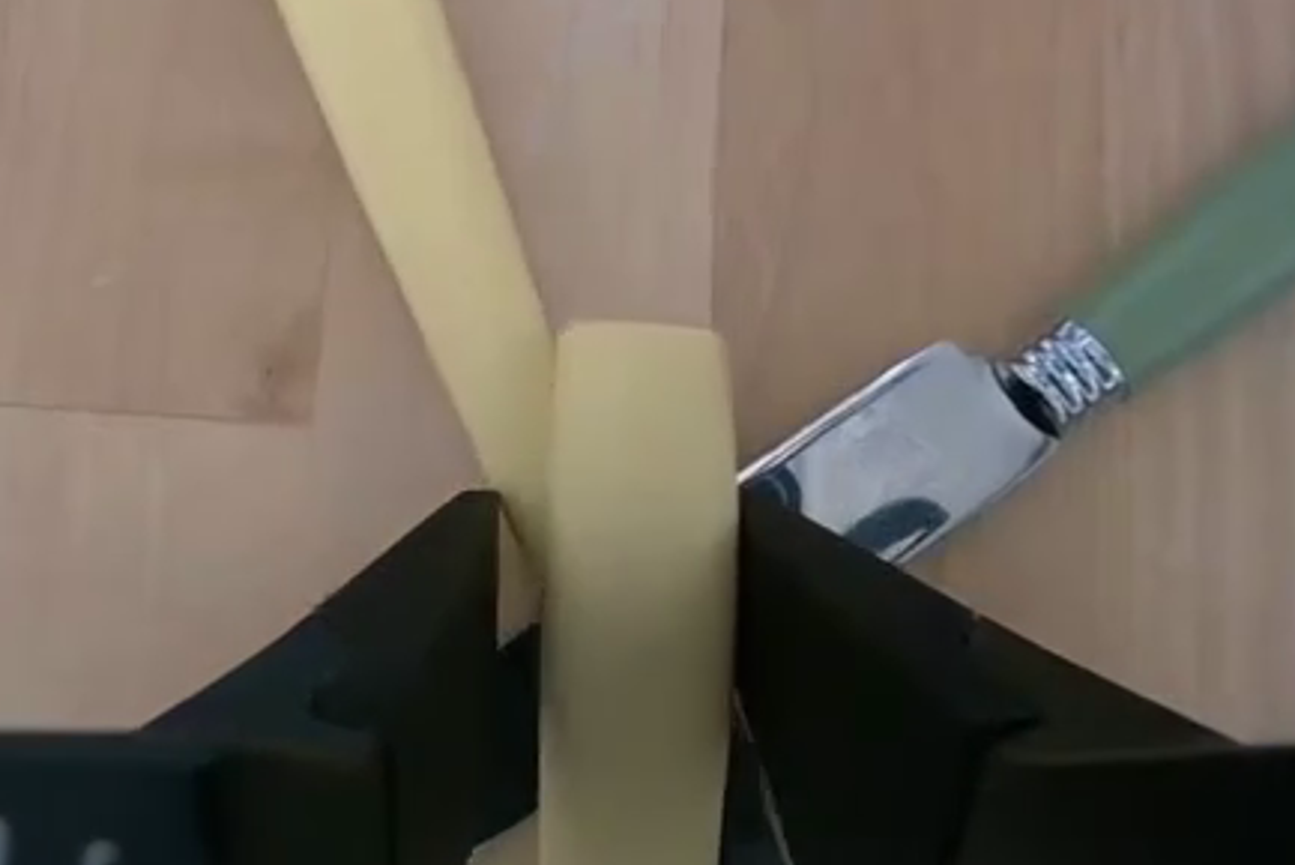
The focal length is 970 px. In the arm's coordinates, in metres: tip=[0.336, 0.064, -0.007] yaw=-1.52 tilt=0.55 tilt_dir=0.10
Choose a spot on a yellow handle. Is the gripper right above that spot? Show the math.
Yellow handle: pixel (632, 522)
Spot straight below the gripper: (618, 549)
Gap right in the picture ~ 0.000 m
Gap up in the picture ~ 0.002 m
Picture right, in the arm's axes = (cos(yaw), sin(yaw)) = (cos(-1.52), sin(-1.52)) = (0.051, -0.999)
Picture up, in the arm's axes = (-sin(yaw), cos(yaw)) = (0.999, 0.051)
Move = gap right * picture right + gap up * picture up = 0.000 * (0.051, -0.999) + 0.002 * (0.999, 0.051) = (0.002, 0.000) m
New position = tip + move = (0.336, 0.064) + (0.002, 0.000) = (0.338, 0.064) m
Distance to move = sqrt(0.002**2 + 0.000**2) = 0.002 m
Lined up (within 0.02 m)? 0.002 < 0.02, so yes
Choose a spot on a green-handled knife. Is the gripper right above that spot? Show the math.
Green-handled knife: pixel (1269, 222)
Spot straight below the gripper: (618, 549)
Gap right in the picture ~ 0.071 m
Gap up in the picture ~ 0.034 m
Picture right, in the arm's axes = (cos(yaw), sin(yaw)) = (cos(-1.52), sin(-1.52)) = (0.051, -0.999)
Picture up, in the arm's axes = (-sin(yaw), cos(yaw)) = (0.999, 0.051)
Move = gap right * picture right + gap up * picture up = 0.071 * (0.051, -0.999) + 0.034 * (0.999, 0.051) = (0.038, -0.069) m
New position = tip + move = (0.336, 0.064) + (0.038, -0.069) = (0.374, -0.005) m
Distance to move = sqrt(0.038**2 + (-0.069)**2) = 0.079 m
Lined up (within 0.02 m)? 0.079 >= 0.02, so no
